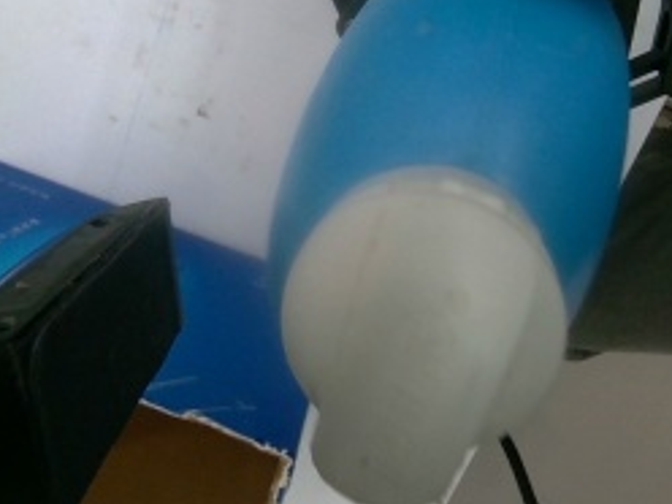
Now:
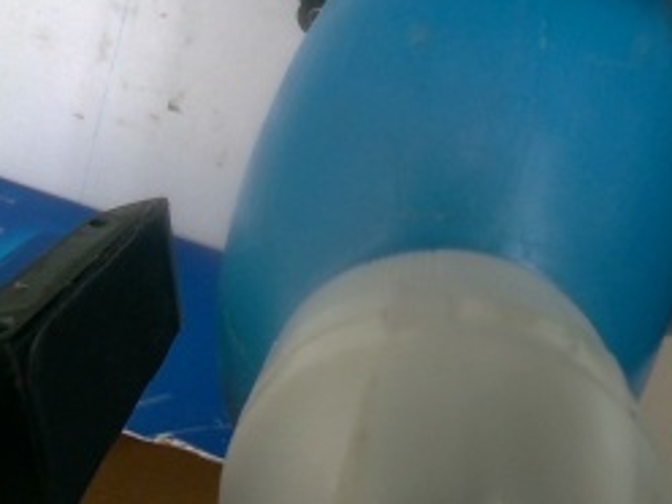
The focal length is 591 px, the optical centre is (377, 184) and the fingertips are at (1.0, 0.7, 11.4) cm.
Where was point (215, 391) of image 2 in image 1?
[235, 376]
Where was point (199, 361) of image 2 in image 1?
[222, 349]
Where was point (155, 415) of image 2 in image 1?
[182, 394]
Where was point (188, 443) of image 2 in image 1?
[213, 420]
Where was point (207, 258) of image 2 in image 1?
[235, 262]
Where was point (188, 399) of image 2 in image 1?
[210, 383]
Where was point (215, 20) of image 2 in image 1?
[246, 32]
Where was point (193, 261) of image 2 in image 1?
[215, 264]
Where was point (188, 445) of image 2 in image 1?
[213, 422]
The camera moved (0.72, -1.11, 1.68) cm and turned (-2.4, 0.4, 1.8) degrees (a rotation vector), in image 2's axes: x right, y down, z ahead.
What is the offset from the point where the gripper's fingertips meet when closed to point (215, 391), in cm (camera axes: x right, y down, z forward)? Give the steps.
Match in image 1: (235, 376)
Lens distortion: small
Corrected for the turn = (235, 376) rotated by (2.4, -0.4, -1.8) degrees = (238, 354)
Disparity in y = 354 − 391 = -37 px
Pixels from centre = 354 − 184 = 170 px
Depth = (focal length × move down − pixels from centre × move ahead) / disparity = (591 × (-1.11) − 170 × 1.68) / (-37) = (-656.01 − 285.6) / (-37) = -941.61 / (-37) = 25.4 cm
Right of the camera = (x − centre x) × depth / focal length = (215 − 377) × 25.4 / 591 = -7.0 cm
Down from the camera = (y − centre y) × depth / focal length = (391 − 184) × 25.4 / 591 = 8.9 cm
Offset = (right, down, depth) − fingertips = (-7.0, 8.9, 25.4) − (1.0, 0.7, 11.4) = (-8.0, 8.2, 14.0) cm
Would closing now pinch that exact spot? no
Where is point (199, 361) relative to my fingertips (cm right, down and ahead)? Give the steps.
Match in image 1: (222, 349)
Lens distortion: small
Corrected for the turn = (222, 349) rotated by (2.4, -0.4, -1.8) degrees = (224, 328)
Disparity in y = 328 − 361 = -33 px
Pixels from centre = 328 − 184 = 144 px
Depth = (focal length × move down − pixels from centre × move ahead) / disparity = (591 × (-1.11) − 144 × 1.68) / (-33) = (-656.01 − 241.92) / (-33) = -897.93 / (-33) = 27.2 cm
Right of the camera = (x − centre x) × depth / focal length = (199 − 377) × 27.2 / 591 = -8.2 cm
Down from the camera = (y − centre y) × depth / focal length = (361 − 184) × 27.2 / 591 = 8.1 cm
Offset = (right, down, depth) − fingertips = (-8.2, 8.1, 27.2) − (1.0, 0.7, 11.4) = (-9.2, 7.4, 15.8) cm
Would closing now pinch that exact spot? no
